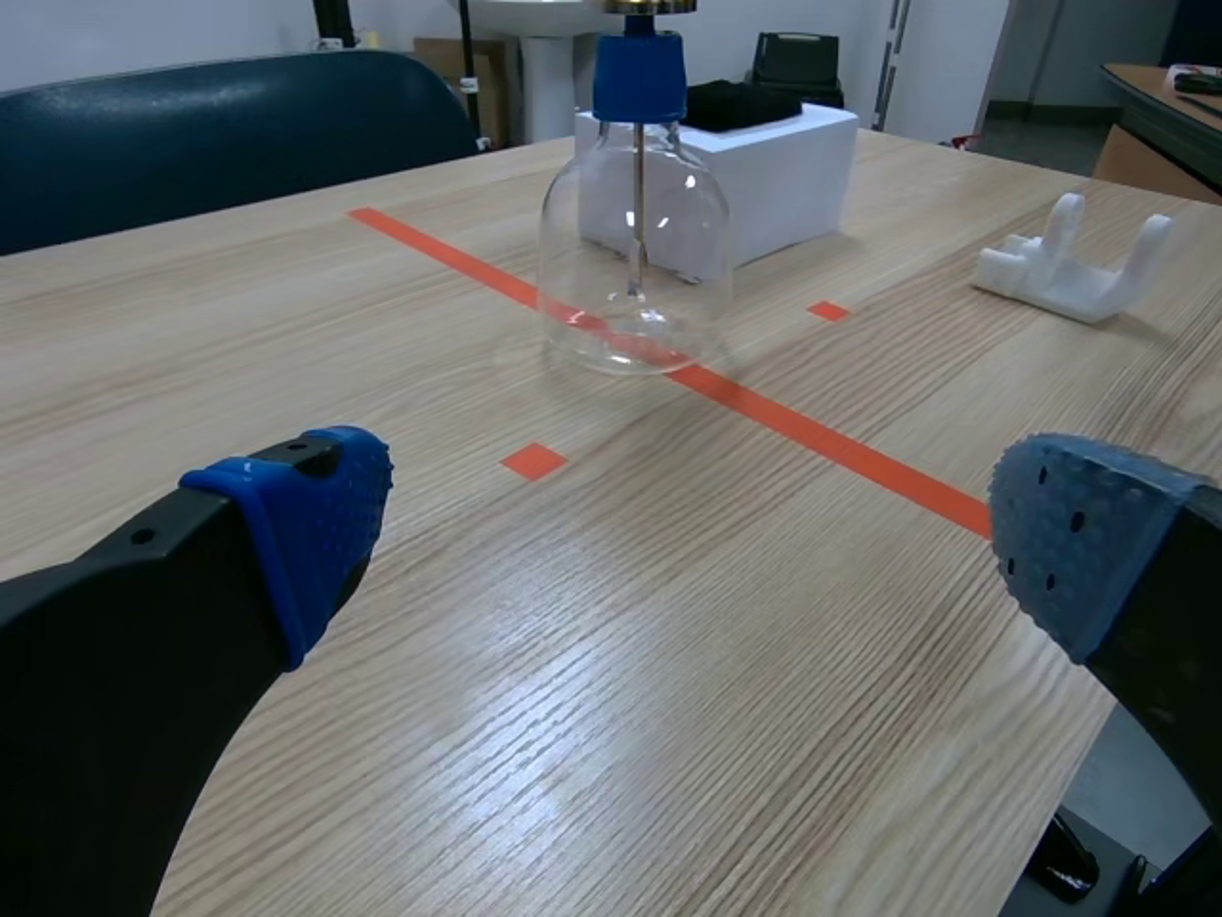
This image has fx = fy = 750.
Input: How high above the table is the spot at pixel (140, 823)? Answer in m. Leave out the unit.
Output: 0.111
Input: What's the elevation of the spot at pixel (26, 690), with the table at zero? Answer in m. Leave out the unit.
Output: 0.132
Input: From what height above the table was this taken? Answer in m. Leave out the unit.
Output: 0.181
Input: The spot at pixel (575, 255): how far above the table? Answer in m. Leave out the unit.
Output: 0.056
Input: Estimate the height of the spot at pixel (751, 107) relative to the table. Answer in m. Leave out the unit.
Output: 0.084
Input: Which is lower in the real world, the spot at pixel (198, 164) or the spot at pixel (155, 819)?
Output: spot at pixel (198, 164)
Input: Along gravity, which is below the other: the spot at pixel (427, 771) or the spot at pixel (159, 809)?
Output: spot at pixel (427, 771)
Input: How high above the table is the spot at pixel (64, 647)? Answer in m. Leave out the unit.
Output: 0.132
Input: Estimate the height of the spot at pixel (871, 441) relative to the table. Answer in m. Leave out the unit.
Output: 0.000
